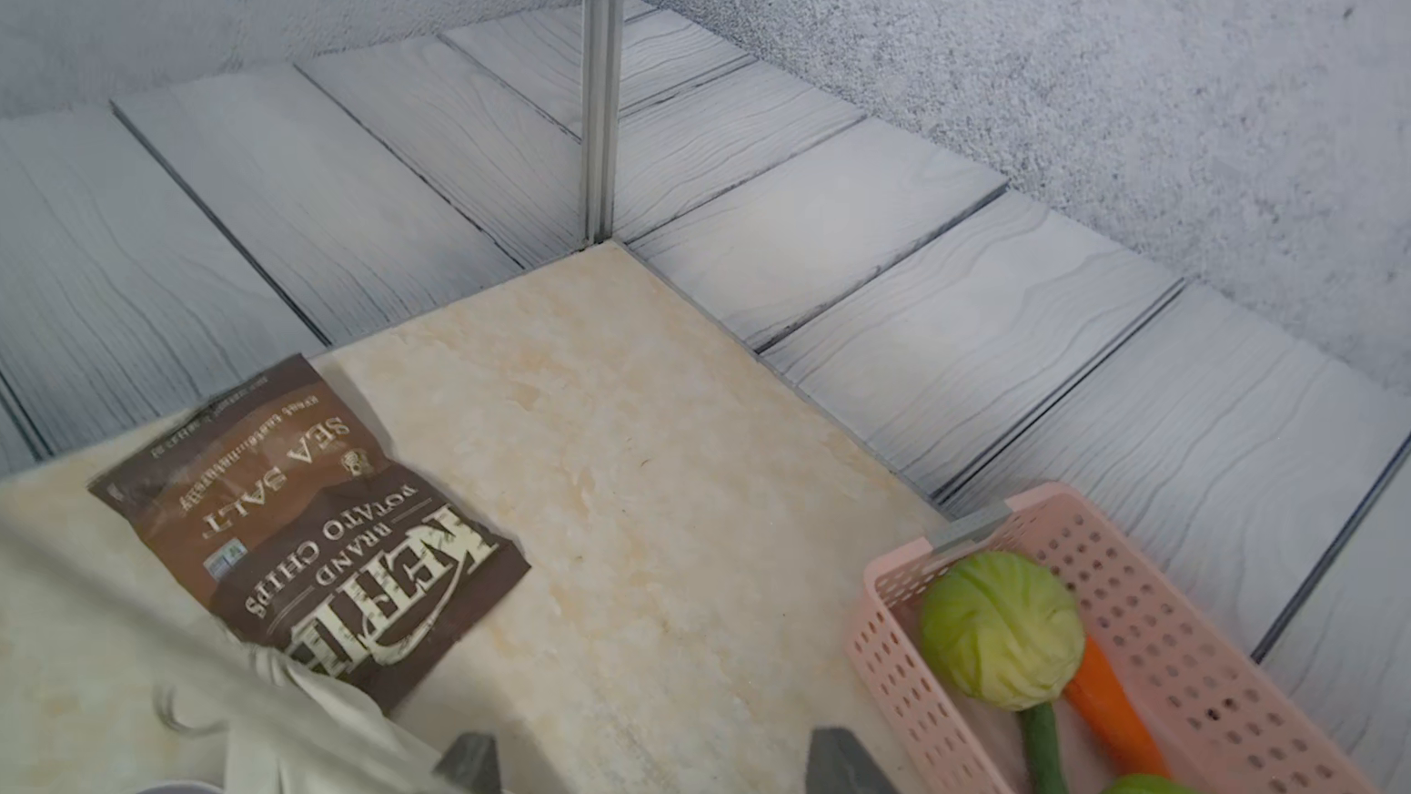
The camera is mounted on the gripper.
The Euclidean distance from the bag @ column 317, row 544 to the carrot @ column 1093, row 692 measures 53.2 centimeters.
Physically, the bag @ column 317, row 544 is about 25.8 centimeters in length.
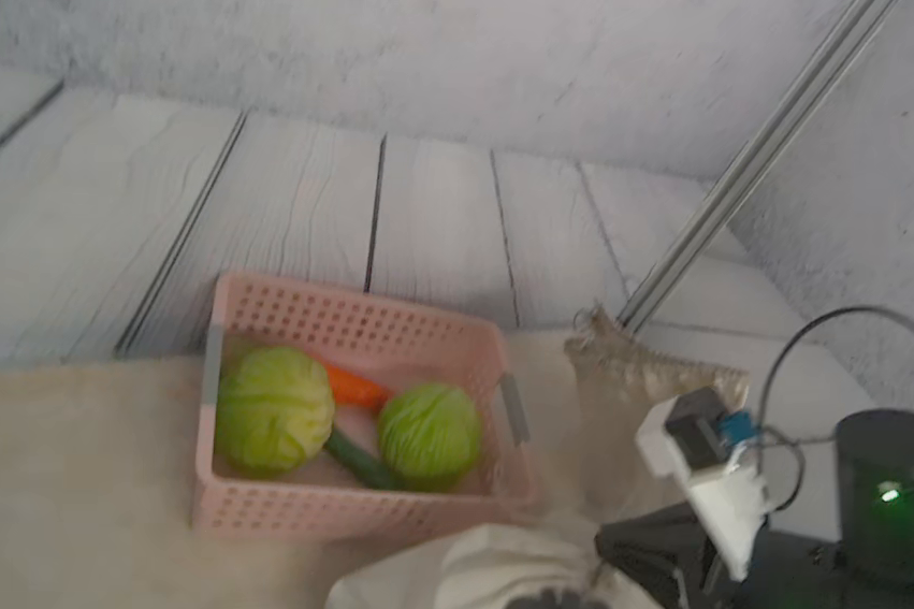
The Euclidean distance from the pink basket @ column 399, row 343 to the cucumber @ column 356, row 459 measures 13.7 centimeters.
